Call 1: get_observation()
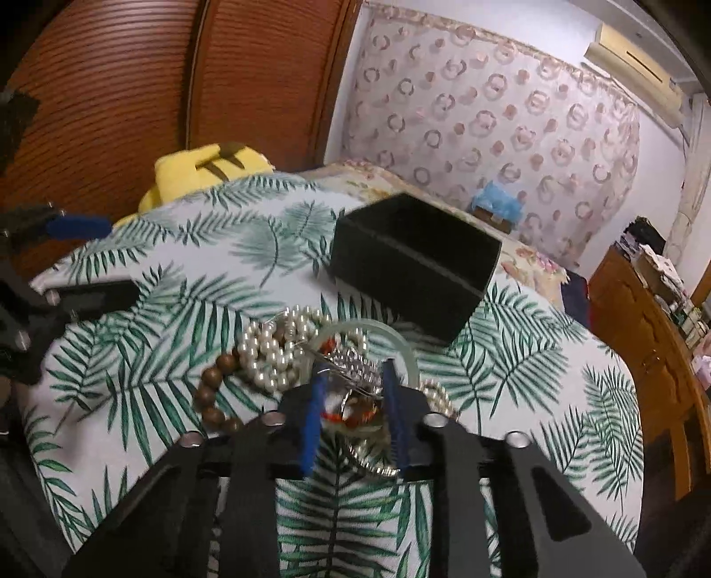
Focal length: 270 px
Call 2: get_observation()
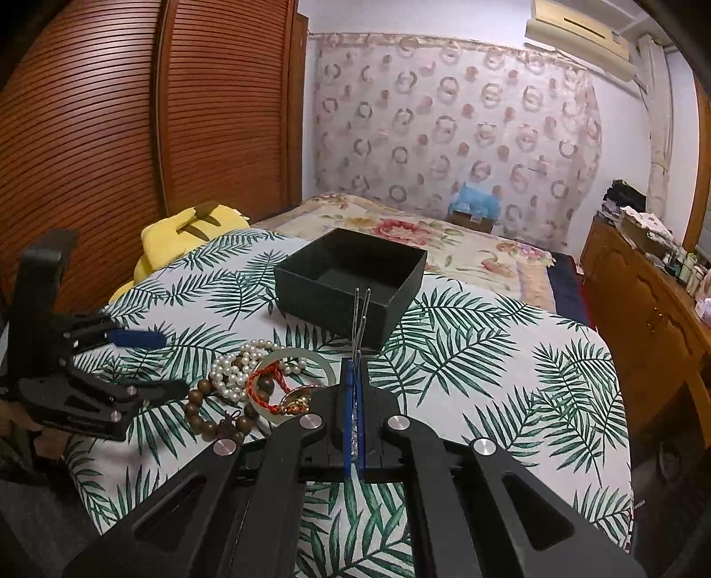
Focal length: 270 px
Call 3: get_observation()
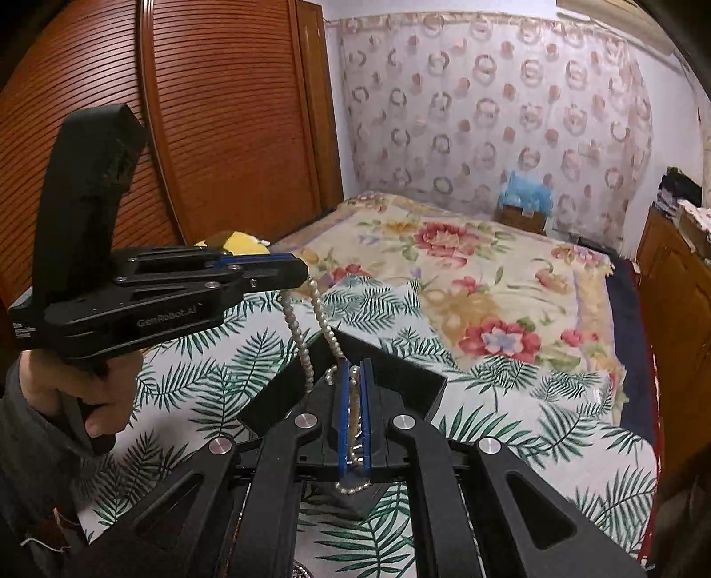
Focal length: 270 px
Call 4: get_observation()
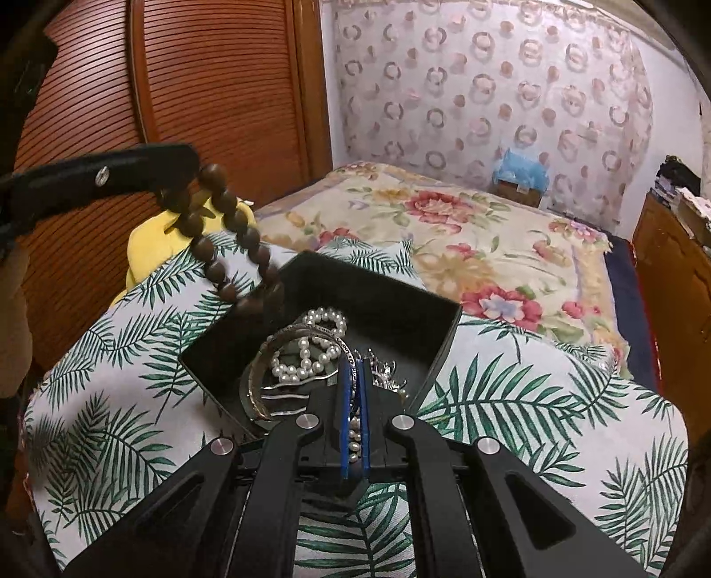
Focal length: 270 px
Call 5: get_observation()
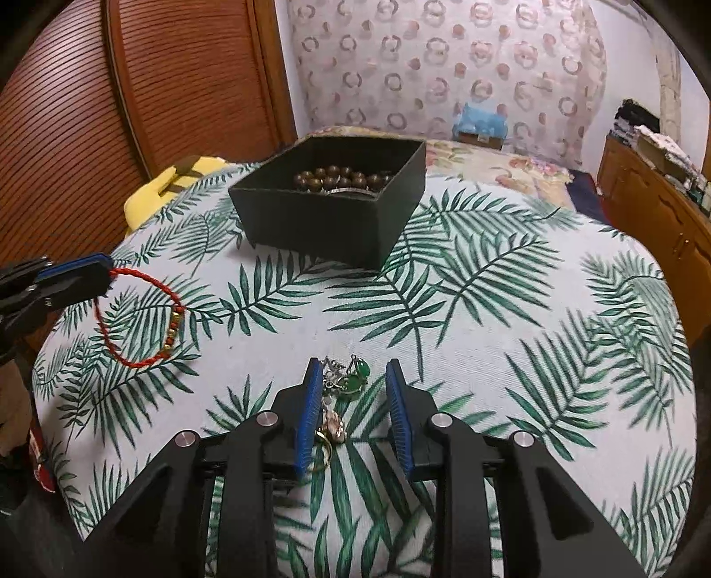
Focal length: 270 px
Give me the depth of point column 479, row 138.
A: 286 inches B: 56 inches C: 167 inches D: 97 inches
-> B
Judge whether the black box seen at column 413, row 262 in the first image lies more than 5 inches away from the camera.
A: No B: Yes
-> B
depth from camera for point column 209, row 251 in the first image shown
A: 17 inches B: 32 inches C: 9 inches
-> C
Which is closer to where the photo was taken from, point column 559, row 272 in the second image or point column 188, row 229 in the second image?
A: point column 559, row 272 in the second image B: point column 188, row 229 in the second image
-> B
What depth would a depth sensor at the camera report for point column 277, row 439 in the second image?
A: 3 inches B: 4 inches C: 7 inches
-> A
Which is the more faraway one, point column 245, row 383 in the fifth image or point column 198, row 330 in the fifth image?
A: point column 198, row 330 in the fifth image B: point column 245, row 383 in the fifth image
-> A
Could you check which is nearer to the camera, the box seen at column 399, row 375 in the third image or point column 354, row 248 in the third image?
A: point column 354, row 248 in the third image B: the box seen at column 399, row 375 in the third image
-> B
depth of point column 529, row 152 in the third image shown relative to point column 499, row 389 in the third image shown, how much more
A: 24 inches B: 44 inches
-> B
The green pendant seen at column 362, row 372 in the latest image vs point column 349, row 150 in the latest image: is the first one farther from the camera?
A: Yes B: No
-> B
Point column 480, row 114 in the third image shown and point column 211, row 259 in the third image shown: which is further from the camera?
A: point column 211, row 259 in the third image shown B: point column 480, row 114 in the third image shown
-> B
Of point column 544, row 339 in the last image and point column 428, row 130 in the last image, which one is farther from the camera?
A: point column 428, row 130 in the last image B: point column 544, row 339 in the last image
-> A
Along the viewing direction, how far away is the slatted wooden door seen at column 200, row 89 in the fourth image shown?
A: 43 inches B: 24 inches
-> B
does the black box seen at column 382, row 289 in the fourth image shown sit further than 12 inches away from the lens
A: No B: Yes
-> A
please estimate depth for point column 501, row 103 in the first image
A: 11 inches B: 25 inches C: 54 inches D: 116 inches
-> C
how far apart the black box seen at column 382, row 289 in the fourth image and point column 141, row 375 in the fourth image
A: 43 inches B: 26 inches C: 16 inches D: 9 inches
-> D
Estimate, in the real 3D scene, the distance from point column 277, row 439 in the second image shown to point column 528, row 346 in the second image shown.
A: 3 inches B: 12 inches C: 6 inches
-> B
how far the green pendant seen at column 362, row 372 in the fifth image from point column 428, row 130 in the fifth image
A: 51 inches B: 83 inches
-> B
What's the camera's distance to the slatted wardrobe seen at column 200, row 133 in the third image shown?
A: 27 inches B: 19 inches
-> A
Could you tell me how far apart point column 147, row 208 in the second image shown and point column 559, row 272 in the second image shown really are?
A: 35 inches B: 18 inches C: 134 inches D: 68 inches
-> D
